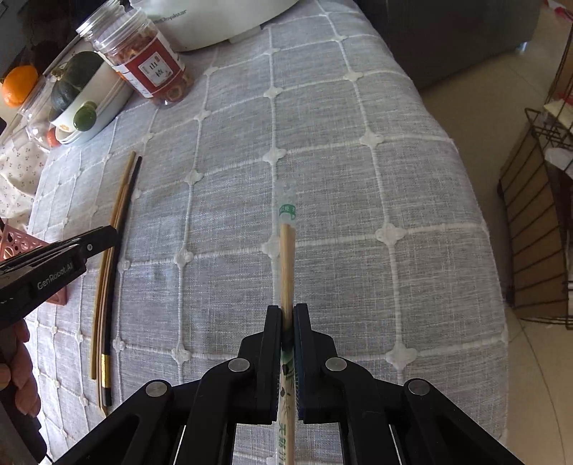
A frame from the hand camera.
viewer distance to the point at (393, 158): 16.0 centimeters.
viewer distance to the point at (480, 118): 45.9 centimeters.
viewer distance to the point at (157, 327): 17.2 centimeters.
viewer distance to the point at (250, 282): 16.3 centimeters.
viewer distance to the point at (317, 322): 14.4 centimeters.
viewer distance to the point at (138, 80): 19.8 centimeters.
